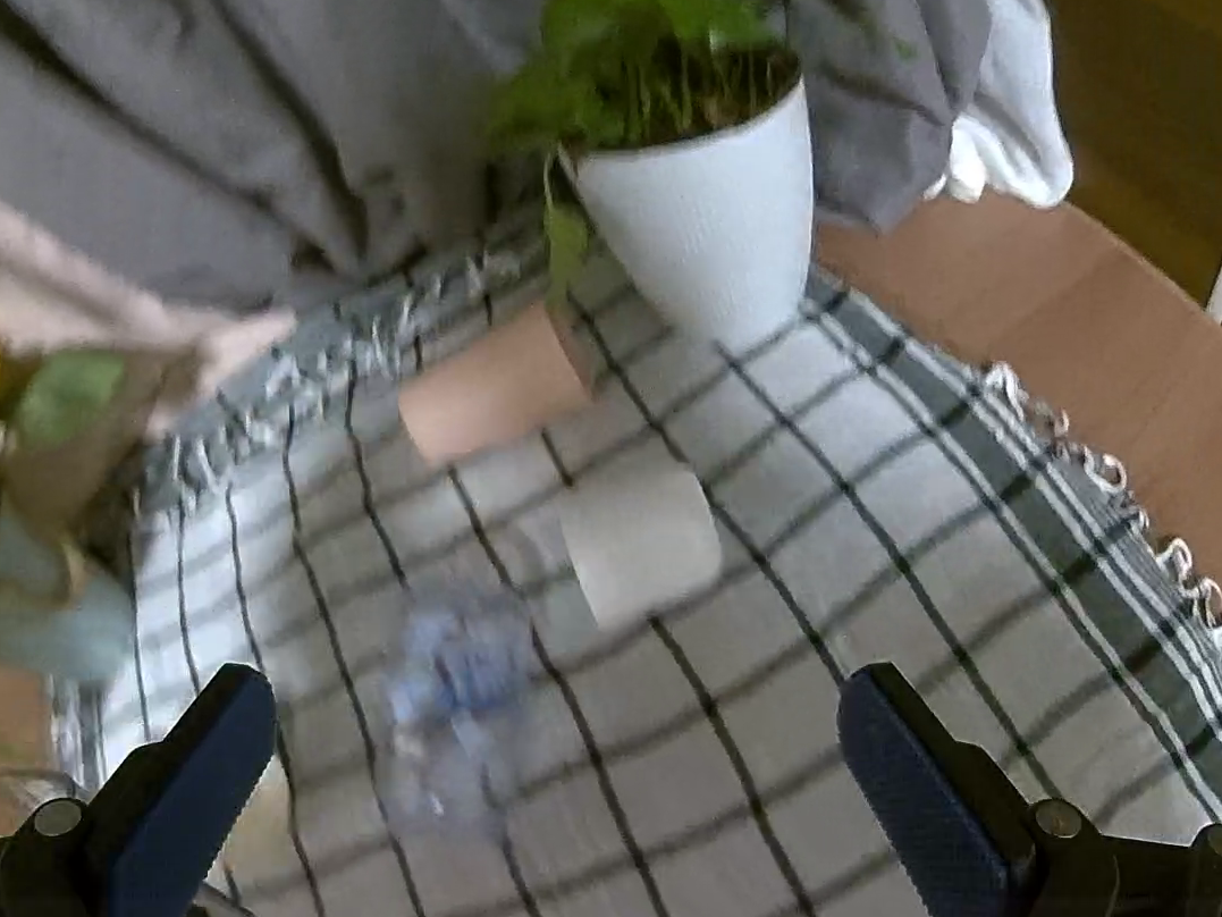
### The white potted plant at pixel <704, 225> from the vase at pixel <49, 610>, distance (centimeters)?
49.4 cm.

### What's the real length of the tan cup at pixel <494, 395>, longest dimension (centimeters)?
11.3 cm.

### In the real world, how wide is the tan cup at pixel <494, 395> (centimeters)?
6.3 cm.

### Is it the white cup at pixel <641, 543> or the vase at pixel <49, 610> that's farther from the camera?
The vase.

